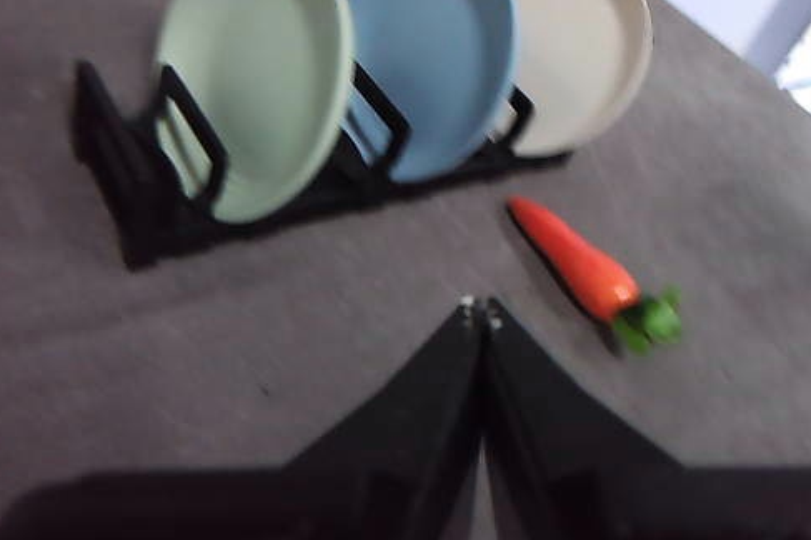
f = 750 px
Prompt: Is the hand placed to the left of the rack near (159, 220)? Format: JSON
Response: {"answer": false}

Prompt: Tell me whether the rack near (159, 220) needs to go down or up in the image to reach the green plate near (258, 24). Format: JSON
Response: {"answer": "up"}

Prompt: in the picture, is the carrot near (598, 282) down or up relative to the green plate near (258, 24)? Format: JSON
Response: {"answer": "down"}

